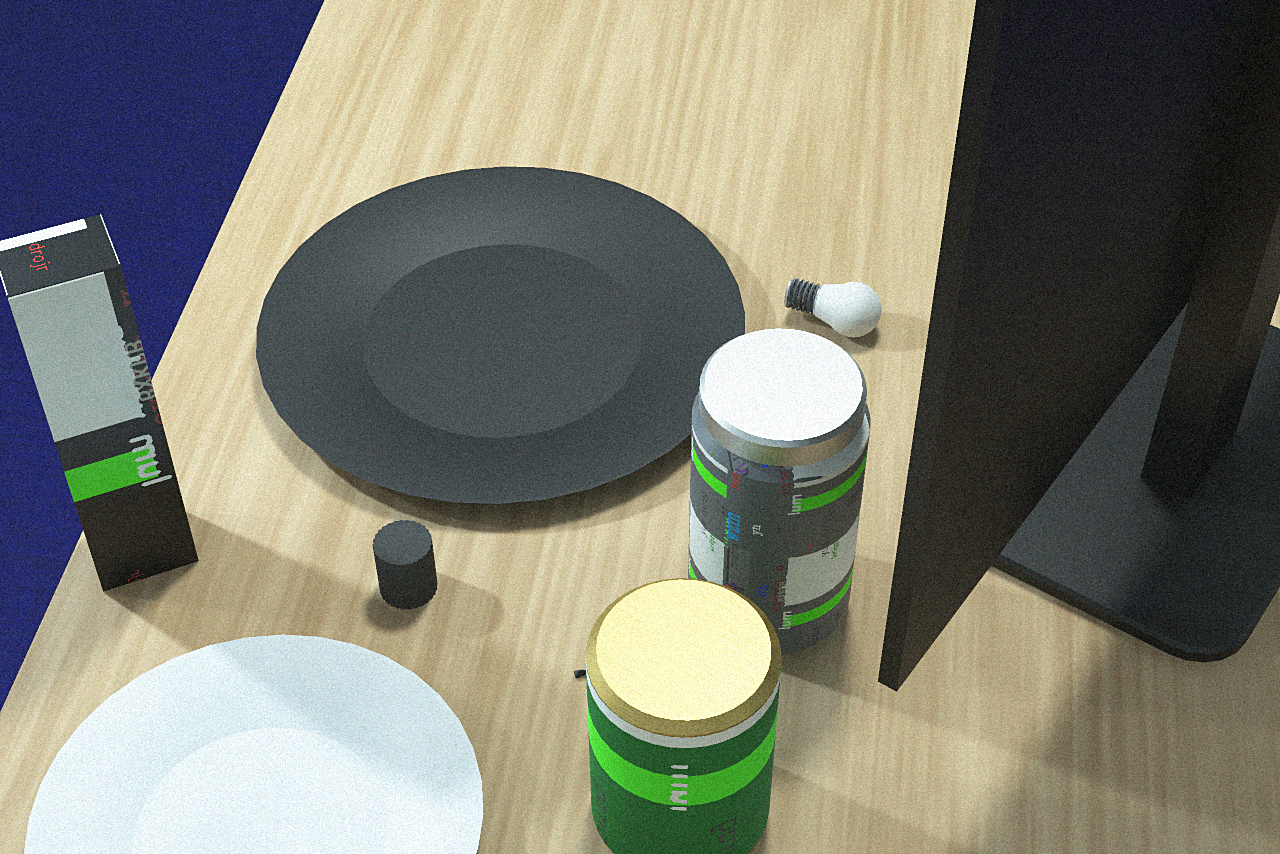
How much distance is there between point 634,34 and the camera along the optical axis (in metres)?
1.190

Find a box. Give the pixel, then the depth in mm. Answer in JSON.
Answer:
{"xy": [98, 398], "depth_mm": 810}

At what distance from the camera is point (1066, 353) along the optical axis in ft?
2.303

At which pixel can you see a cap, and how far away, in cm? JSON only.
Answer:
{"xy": [405, 564], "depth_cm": 85.9}

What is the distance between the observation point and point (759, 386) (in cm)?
78.4

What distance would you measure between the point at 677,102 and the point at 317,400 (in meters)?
0.315

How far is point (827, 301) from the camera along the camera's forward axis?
0.991m

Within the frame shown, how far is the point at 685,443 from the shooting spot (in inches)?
37.51

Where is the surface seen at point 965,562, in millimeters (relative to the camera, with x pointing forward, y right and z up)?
(709, 119, -50)

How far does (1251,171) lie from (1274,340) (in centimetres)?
22.8

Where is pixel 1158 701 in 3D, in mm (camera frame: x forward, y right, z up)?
(846, 226, -120)

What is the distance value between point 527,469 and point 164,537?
0.171 meters

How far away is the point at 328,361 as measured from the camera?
3.212 ft

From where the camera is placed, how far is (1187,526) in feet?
2.958

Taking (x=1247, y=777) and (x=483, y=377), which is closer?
(x=1247, y=777)

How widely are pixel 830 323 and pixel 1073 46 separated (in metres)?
0.446

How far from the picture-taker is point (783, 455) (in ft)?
2.516

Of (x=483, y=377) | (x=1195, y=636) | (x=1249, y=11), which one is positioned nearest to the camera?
(x=1249, y=11)
